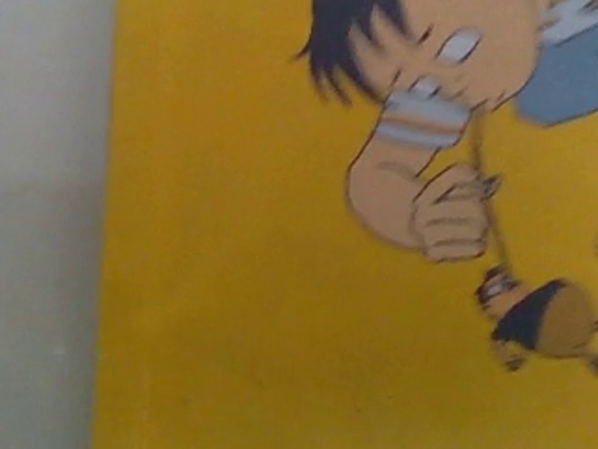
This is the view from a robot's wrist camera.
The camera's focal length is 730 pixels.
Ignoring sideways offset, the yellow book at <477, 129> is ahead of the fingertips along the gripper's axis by 3.2 cm.
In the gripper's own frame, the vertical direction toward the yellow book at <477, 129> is up.
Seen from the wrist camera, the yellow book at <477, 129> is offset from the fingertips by 3.3 cm right.
